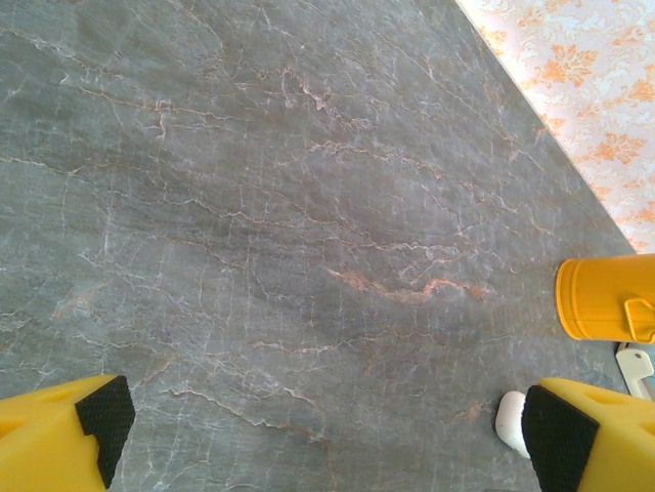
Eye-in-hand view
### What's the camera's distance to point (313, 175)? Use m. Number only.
0.268

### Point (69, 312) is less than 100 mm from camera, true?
no

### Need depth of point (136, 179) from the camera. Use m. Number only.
0.204

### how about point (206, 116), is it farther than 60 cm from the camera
no

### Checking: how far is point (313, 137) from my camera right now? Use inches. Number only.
10.7

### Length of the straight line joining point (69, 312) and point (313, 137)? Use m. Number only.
0.176

